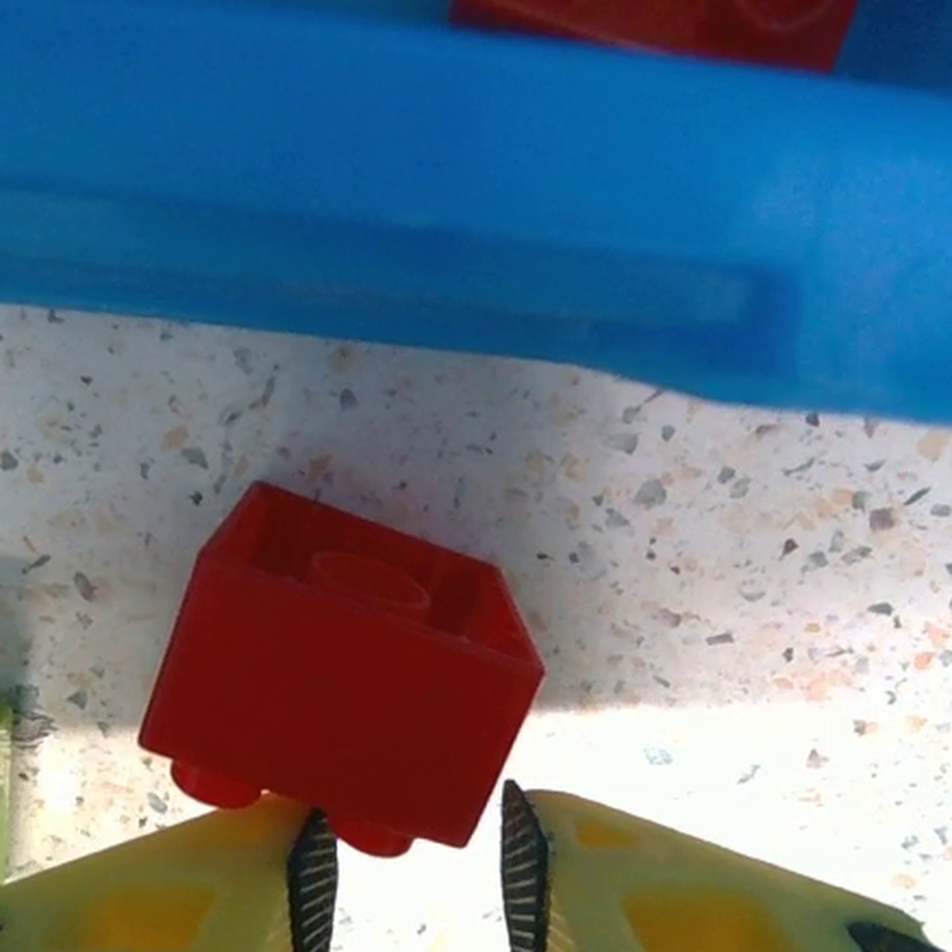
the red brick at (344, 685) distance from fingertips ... 28mm.
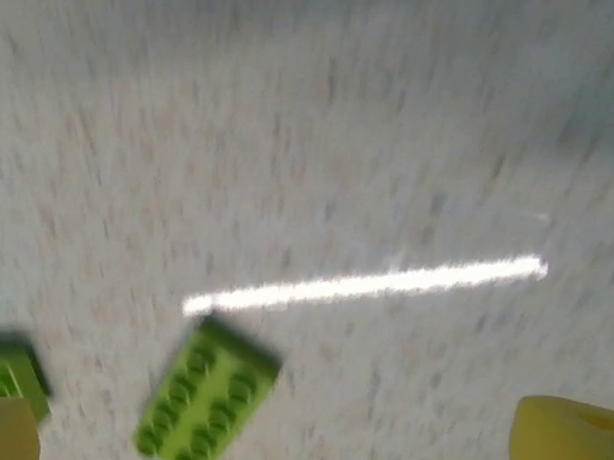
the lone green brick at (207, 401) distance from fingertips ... 99mm.
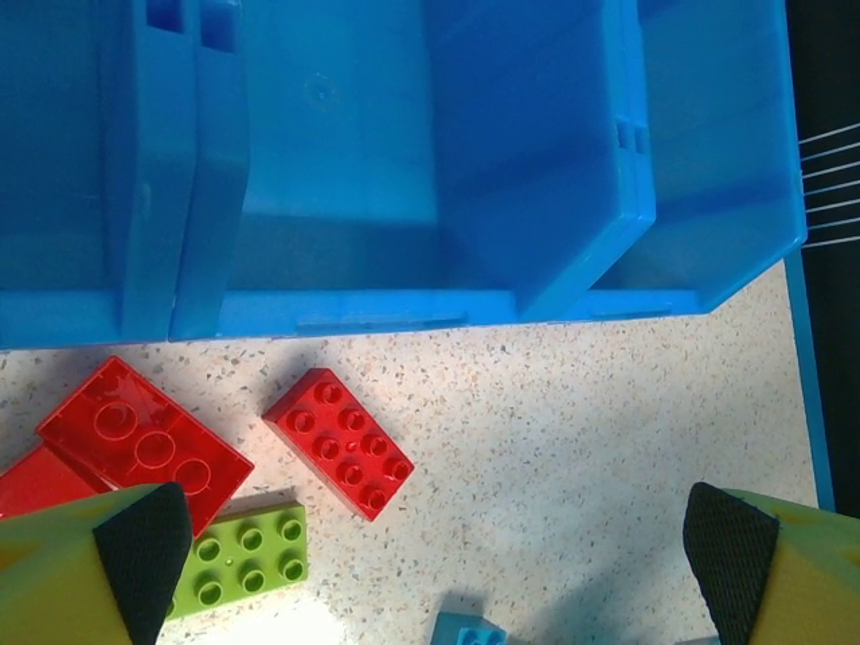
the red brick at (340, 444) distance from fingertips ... 135mm.
